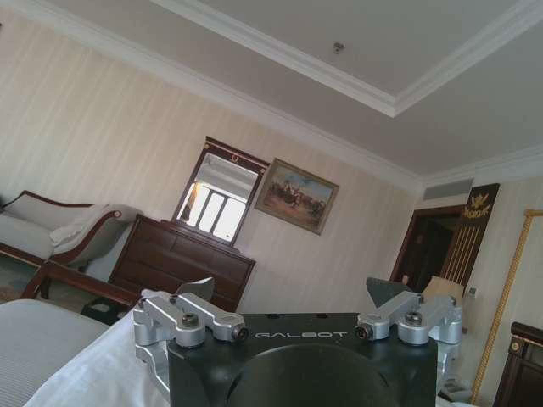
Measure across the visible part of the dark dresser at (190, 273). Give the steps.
Real size ≈ 113.8 cm
Endpoints: (125, 246), (241, 294)
Size in the image = √((241 - 125)² + (294 - 246)²) = 126 px
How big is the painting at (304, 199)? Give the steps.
Real size ≈ 78.9 cm
Endpoints: (265, 183), (329, 209)
Size in the image = √((329 - 265)² + (209 - 183)²) = 69 px
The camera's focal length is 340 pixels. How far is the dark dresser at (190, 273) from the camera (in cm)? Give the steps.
Distance from the camera = focal length · real size / size in the image = 340 · 113.8 / 126 = 307.1 cm
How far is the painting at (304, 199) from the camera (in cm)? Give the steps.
Distance from the camera = focal length · real size / size in the image = 340 · 78.9 / 69 = 388.8 cm
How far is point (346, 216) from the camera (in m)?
3.845
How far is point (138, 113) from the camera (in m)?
3.562
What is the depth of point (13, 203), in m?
3.211
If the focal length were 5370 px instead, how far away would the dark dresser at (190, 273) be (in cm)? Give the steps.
Distance from the camera = focal length · real size / size in the image = 5370 · 113.8 / 126 = 4850.0 cm
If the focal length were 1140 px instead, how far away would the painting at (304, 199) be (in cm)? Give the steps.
Distance from the camera = focal length · real size / size in the image = 1140 · 78.9 / 69 = 1303.6 cm
